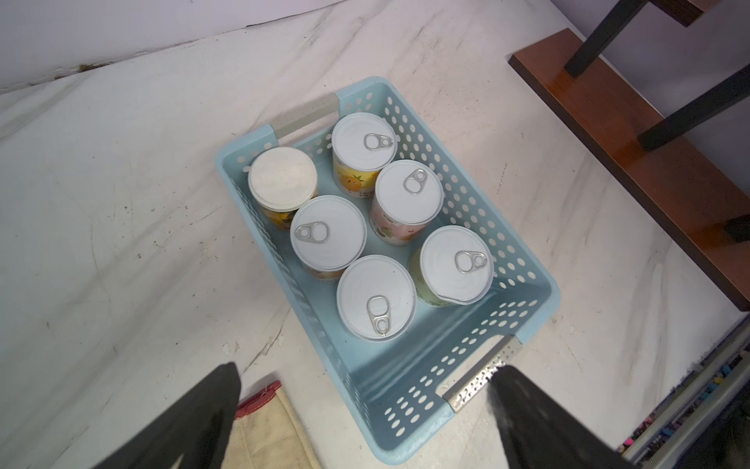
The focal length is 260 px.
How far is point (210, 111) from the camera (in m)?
0.366
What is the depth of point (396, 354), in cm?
28.9
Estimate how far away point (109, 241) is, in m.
0.298
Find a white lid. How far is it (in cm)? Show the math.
Location: (376, 279)
Edge pixels: (337, 301), (415, 294)
Apparent span = √((415 − 337)² + (301 − 294)²) = 78 px
Actual span ≈ 7.5 cm
Depth = focal length × actual span ÷ apparent span = 260 × 7.5 ÷ 78 = 25.0 cm
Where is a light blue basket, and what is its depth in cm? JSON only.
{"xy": [386, 376], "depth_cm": 28.1}
